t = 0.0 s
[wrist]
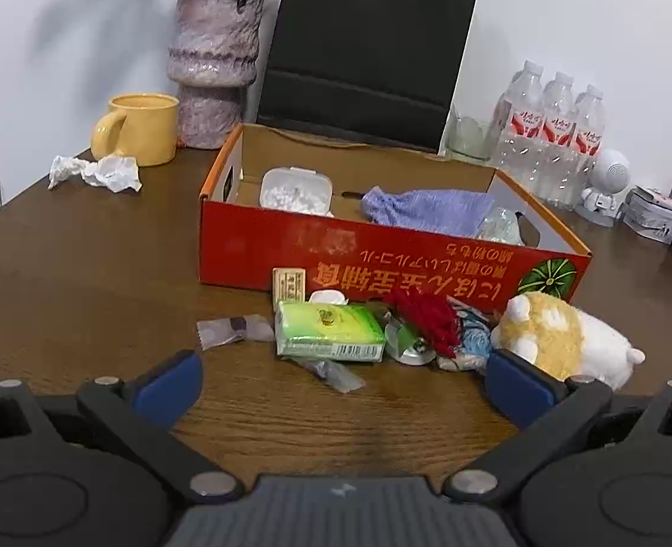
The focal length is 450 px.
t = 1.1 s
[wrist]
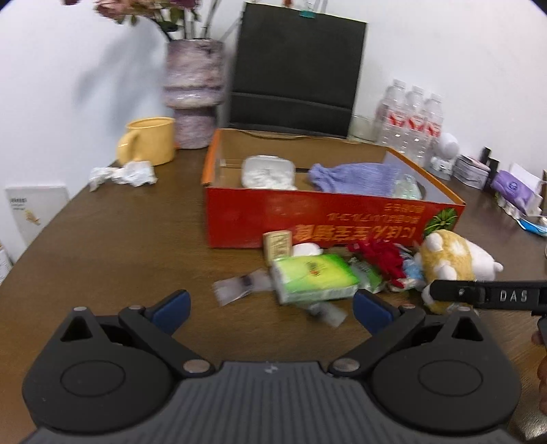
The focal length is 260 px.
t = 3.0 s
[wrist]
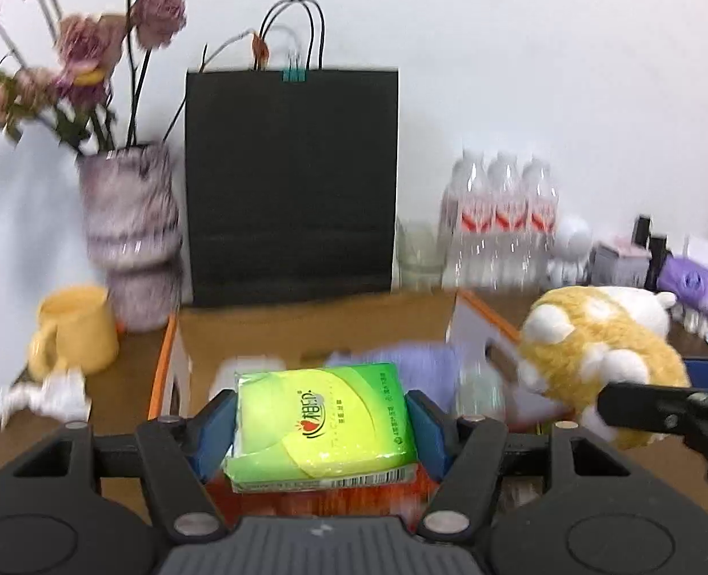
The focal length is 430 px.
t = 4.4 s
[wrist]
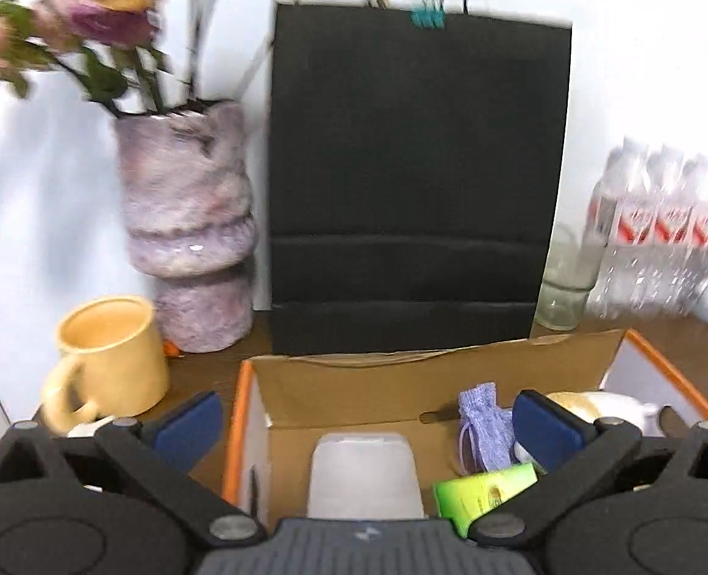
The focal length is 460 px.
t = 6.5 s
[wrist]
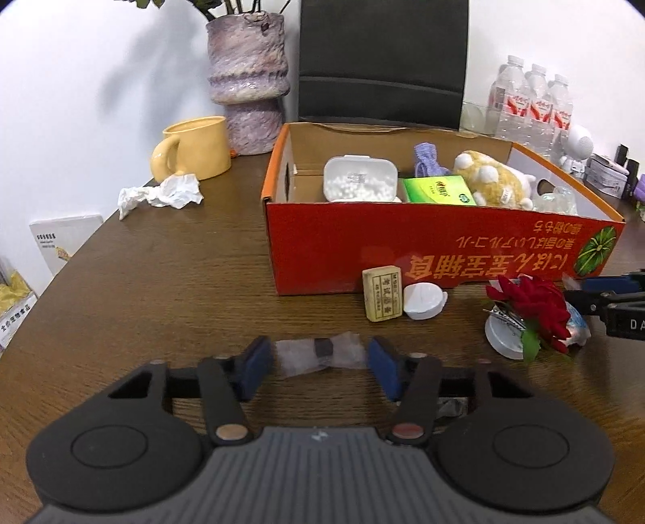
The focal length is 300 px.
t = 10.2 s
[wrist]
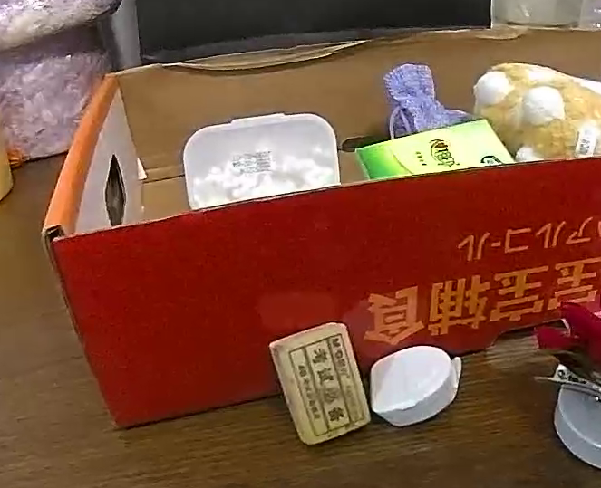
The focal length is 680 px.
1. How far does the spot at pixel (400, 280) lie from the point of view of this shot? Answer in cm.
20.5
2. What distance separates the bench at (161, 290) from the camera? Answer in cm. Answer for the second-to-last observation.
21.1
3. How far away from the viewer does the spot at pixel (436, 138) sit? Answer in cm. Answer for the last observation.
31.3
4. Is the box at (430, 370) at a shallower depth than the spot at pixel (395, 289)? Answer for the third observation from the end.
Yes
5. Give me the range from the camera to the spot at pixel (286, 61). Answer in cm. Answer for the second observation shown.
42.0
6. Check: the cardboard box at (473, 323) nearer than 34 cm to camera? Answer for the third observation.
No
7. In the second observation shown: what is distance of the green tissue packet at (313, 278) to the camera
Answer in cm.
20.3
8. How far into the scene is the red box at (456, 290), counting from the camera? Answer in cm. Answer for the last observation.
21.1
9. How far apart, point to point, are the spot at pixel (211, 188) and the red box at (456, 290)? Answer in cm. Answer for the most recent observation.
11.4
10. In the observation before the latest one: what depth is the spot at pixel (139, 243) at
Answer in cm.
26.5
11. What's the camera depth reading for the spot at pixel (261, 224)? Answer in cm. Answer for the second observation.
24.6
